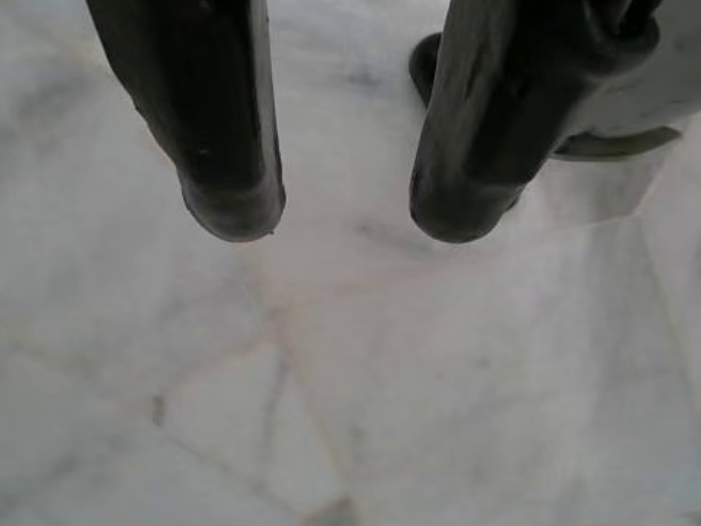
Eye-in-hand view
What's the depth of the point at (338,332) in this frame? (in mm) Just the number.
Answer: 623
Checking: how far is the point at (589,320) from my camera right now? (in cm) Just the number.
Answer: 61.3
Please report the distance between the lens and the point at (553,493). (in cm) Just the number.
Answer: 63.1
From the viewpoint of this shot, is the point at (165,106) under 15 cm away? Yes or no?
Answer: Yes
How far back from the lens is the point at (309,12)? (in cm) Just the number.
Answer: 58.6
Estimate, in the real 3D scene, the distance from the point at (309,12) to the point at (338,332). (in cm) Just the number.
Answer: 33.6
